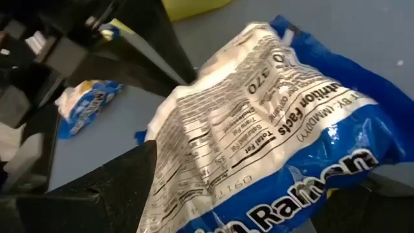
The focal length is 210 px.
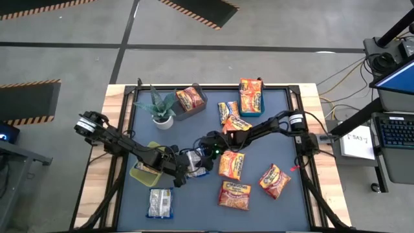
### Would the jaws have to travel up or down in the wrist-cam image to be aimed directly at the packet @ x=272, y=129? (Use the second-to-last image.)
Up

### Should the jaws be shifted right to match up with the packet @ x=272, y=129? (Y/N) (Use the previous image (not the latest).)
Y

